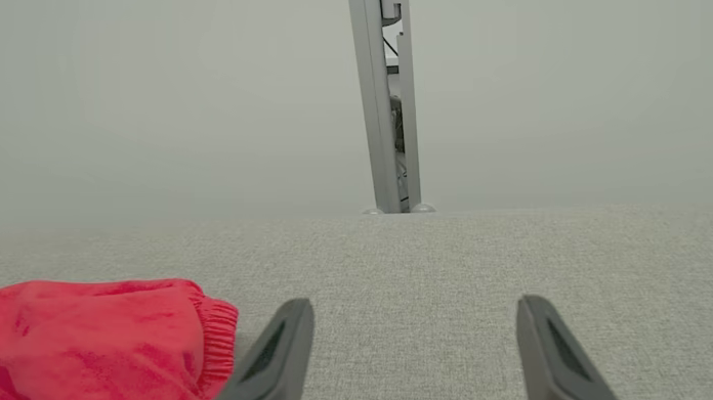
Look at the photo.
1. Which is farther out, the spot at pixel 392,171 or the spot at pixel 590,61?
The spot at pixel 392,171.
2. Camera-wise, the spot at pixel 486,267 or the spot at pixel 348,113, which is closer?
The spot at pixel 486,267.
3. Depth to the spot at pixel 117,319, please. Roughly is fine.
Around 208 millimetres.
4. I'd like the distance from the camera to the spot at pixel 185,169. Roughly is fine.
Around 771 millimetres.
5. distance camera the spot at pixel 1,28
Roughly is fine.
Around 734 millimetres.
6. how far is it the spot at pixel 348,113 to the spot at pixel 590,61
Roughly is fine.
Around 313 millimetres.
